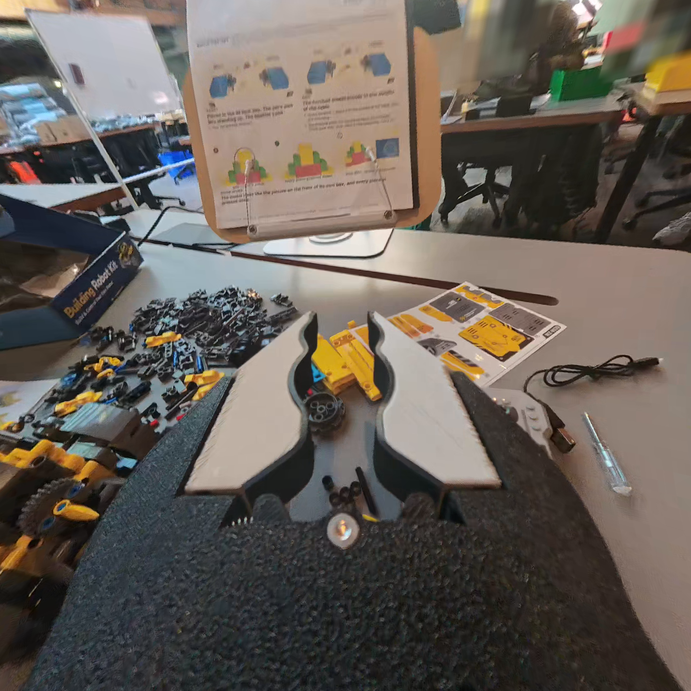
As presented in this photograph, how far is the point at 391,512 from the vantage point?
0.193 metres

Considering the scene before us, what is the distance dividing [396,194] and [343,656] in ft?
1.451

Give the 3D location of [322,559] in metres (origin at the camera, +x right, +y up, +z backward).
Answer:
(-0.004, -0.035, -0.048)

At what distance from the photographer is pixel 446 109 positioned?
1343mm

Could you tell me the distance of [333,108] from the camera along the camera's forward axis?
38.3 centimetres

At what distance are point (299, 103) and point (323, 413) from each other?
1.331 feet

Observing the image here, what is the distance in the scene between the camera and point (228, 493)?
6.2cm

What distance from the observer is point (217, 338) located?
348 millimetres

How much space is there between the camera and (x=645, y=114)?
1176 millimetres

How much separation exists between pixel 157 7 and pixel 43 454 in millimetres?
8145

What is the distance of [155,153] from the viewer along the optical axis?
3189 mm

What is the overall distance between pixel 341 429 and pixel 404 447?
18.0 centimetres

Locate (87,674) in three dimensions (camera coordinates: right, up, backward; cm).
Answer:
(-3.3, -4.2, -3.7)

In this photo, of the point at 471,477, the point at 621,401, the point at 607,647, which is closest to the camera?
the point at 607,647

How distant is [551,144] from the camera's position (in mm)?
1301

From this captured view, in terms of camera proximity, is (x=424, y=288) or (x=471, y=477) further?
(x=424, y=288)

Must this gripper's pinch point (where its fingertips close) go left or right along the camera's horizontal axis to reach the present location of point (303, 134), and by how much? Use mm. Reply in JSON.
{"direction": "left", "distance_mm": 57}

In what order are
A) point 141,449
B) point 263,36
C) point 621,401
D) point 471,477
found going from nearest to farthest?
point 471,477 < point 141,449 < point 621,401 < point 263,36

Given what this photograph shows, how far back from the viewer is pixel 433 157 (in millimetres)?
392

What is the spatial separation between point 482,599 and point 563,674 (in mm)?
11

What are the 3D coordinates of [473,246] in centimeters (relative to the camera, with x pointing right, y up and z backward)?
(20.2, 15.6, -45.8)

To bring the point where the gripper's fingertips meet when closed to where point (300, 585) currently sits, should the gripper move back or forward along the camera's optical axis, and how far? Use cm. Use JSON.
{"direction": "back", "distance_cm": 10.8}

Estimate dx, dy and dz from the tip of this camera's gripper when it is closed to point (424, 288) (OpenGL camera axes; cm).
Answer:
(10.6, 6.2, -23.4)

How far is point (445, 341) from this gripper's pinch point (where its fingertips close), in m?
0.186

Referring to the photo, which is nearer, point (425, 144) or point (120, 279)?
point (425, 144)

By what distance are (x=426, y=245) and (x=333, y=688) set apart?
509 mm

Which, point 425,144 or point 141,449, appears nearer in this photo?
point 141,449
